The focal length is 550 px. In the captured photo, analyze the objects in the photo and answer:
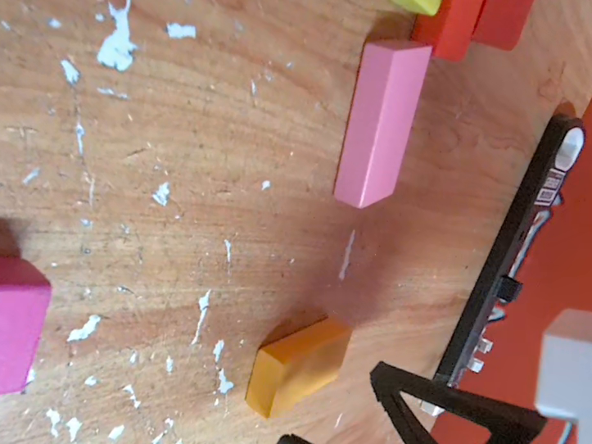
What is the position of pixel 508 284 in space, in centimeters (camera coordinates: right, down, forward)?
(18.3, 5.5, 51.5)

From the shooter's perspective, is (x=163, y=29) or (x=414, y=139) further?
(x=414, y=139)

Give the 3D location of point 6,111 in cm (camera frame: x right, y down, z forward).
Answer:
(-6.4, -2.3, 11.5)

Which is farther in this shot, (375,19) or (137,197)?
(375,19)

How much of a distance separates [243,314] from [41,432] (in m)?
0.092

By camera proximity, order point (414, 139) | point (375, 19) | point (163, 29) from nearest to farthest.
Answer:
1. point (163, 29)
2. point (375, 19)
3. point (414, 139)

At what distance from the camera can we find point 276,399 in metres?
0.247

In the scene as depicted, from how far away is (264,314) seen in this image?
9.32 inches

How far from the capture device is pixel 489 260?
0.506 m

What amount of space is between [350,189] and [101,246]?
4.70 inches

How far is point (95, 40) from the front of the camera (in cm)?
12.8

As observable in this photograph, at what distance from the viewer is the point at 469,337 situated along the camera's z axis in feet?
1.699

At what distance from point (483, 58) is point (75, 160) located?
0.253 m

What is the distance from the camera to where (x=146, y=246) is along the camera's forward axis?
6.48 inches

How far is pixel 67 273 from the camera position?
143mm

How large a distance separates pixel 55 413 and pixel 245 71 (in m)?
0.115

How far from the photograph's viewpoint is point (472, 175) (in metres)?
0.391

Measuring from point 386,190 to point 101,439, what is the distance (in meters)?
0.153

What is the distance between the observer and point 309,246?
0.809 feet

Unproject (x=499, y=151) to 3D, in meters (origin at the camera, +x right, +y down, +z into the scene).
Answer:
(0.137, -0.043, 0.413)

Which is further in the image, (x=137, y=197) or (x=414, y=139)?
(x=414, y=139)

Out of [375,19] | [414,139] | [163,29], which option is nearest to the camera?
[163,29]

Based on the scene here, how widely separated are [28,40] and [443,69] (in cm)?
21.7
